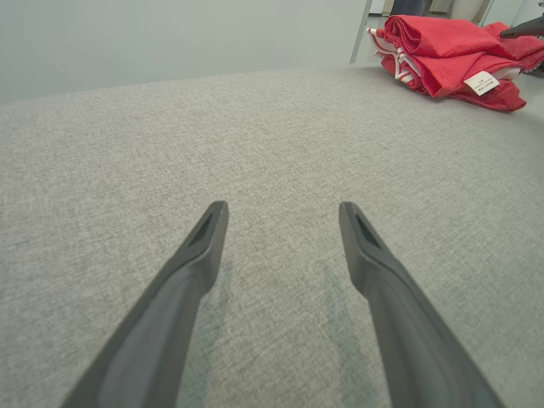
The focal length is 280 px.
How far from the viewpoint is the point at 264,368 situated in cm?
9.5

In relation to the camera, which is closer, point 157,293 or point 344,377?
point 157,293

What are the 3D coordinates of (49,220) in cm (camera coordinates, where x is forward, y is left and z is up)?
(12.5, 10.1, -0.8)

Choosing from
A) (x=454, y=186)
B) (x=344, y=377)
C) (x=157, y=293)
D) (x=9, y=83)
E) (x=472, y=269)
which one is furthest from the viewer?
(x=9, y=83)

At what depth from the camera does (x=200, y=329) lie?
100 mm

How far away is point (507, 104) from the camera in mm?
317

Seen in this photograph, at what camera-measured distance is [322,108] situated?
248mm

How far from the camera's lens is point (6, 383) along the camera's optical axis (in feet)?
0.27

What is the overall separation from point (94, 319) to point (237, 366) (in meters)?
0.05

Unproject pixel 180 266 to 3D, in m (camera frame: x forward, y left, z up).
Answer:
(0.072, 0.023, -0.016)

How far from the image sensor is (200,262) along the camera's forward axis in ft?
0.24

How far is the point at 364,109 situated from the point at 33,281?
266mm

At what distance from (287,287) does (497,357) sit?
92 mm

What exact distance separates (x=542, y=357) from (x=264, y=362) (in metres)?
0.12

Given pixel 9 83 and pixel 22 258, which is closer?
pixel 22 258

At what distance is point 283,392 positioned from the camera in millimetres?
91

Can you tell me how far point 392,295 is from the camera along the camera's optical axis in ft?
0.22

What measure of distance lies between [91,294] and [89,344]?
1.9 cm

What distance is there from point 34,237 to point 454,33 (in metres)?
0.46

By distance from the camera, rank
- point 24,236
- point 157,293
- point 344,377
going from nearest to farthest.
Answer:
point 157,293, point 344,377, point 24,236

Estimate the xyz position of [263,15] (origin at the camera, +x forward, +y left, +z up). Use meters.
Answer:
(0.599, 0.016, 0.425)

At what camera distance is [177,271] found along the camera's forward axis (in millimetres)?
71

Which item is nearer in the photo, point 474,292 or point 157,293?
point 157,293
